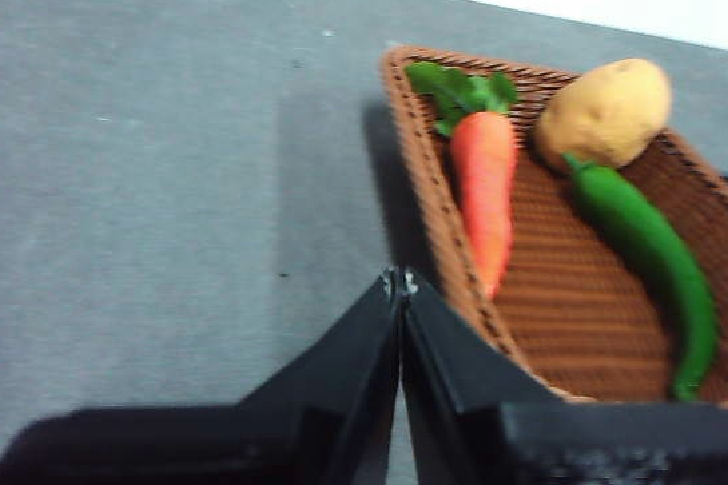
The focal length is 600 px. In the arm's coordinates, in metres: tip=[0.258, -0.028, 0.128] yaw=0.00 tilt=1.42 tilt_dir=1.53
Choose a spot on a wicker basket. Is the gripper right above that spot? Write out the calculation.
Wicker basket: pixel (424, 193)
Spot straight below the gripper: below the image
Offset right in the image: about 0.023 m
Offset up in the image: about 0.128 m
Image right, in the arm's axes = (cos(yaw), sin(yaw)) = (cos(0.00), sin(0.00)) = (1.000, 0.000)
Image up, in the arm's axes = (-sin(yaw), cos(yaw)) = (0.000, 1.000)
Move = offset right * image right + offset up * image up = 0.023 * (1.000, 0.000) + 0.128 * (0.000, 1.000) = (0.023, 0.128) m
New position = tip + move = (0.258, -0.028) + (0.023, 0.128) = (0.281, 0.100) m
Length of the move = sqrt(0.023^2 + 0.128^2) = 0.130 m
Lined up (within 0.02 m)? 0.130 >= 0.02, so no
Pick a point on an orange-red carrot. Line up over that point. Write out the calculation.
Orange-red carrot: pixel (484, 186)
Spot straight below the gripper: below the image
Offset right in the image: about 0.062 m
Offset up in the image: about 0.174 m
Image right, in the arm's axes = (cos(yaw), sin(yaw)) = (cos(0.00), sin(0.00)) = (1.000, 0.000)
Image up, in the arm's axes = (-sin(yaw), cos(yaw)) = (0.000, 1.000)
Move = offset right * image right + offset up * image up = 0.062 * (1.000, 0.000) + 0.174 * (0.000, 1.000) = (0.062, 0.174) m
New position = tip + move = (0.258, -0.028) + (0.062, 0.174) = (0.320, 0.146) m
Length of the move = sqrt(0.062^2 + 0.174^2) = 0.185 m
Lined up to begin with (within 0.02 m)? 0.185 >= 0.02, so no
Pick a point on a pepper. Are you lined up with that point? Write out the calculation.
Pepper: pixel (651, 253)
Spot straight below the gripper: below the image
Offset right in the image: about 0.157 m
Offset up in the image: about 0.160 m
Image right, in the arm's axes = (cos(yaw), sin(yaw)) = (cos(0.00), sin(0.00)) = (1.000, 0.000)
Image up, in the arm's axes = (-sin(yaw), cos(yaw)) = (0.000, 1.000)
Move = offset right * image right + offset up * image up = 0.157 * (1.000, 0.000) + 0.160 * (0.000, 1.000) = (0.157, 0.160) m
New position = tip + move = (0.258, -0.028) + (0.157, 0.160) = (0.415, 0.132) m
Length of the move = sqrt(0.157^2 + 0.160^2) = 0.224 m
Lined up (within 0.02 m)? 0.224 >= 0.02, so no
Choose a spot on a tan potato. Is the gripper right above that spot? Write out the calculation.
Tan potato: pixel (604, 112)
Spot straight below the gripper: below the image
Offset right in the image: about 0.138 m
Offset up in the image: about 0.242 m
Image right, in the arm's axes = (cos(yaw), sin(yaw)) = (cos(0.00), sin(0.00)) = (1.000, 0.000)
Image up, in the arm's axes = (-sin(yaw), cos(yaw)) = (0.000, 1.000)
Move = offset right * image right + offset up * image up = 0.138 * (1.000, 0.000) + 0.242 * (0.000, 1.000) = (0.138, 0.242) m
New position = tip + move = (0.258, -0.028) + (0.138, 0.242) = (0.396, 0.214) m
Length of the move = sqrt(0.138^2 + 0.242^2) = 0.279 m
Lined up (within 0.02 m)? 0.279 >= 0.02, so no
